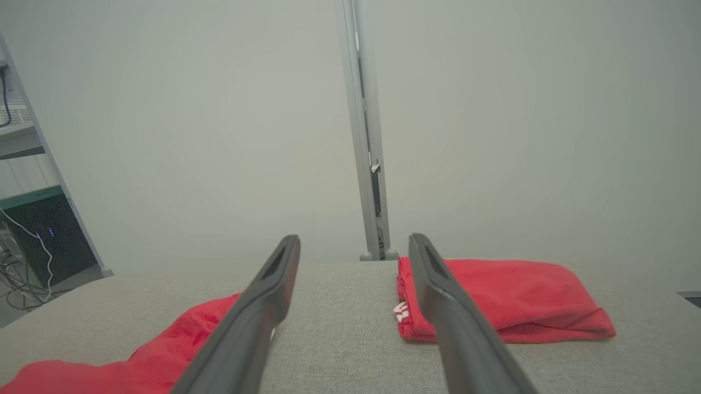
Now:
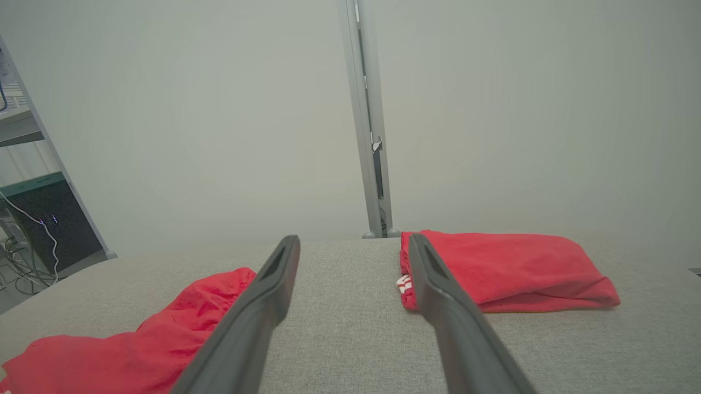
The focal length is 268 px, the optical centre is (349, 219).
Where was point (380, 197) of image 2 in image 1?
[377, 214]
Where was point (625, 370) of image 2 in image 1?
out of view
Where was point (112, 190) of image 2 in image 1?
[111, 206]
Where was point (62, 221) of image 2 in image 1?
[59, 235]
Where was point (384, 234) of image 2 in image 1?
[382, 256]
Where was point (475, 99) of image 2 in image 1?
[471, 125]
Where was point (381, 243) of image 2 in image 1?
[378, 266]
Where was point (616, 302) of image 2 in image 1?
[612, 333]
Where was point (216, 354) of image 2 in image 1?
on the gripper
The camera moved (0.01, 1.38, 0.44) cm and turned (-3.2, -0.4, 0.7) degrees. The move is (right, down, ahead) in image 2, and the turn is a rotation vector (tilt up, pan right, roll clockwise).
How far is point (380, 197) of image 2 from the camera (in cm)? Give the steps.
Same point in image 1: (377, 214)
Lens distortion: small
Corrected for the turn = (377, 214) rotated by (3.2, 0.4, -0.7) degrees = (379, 199)
Disparity in y = 199 - 197 = 2 px, too small to triangulate
Depth ~ 74.5 cm
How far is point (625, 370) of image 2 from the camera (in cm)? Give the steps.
Same point in image 1: out of view, so can't triangulate
Depth ~ 19.4 cm
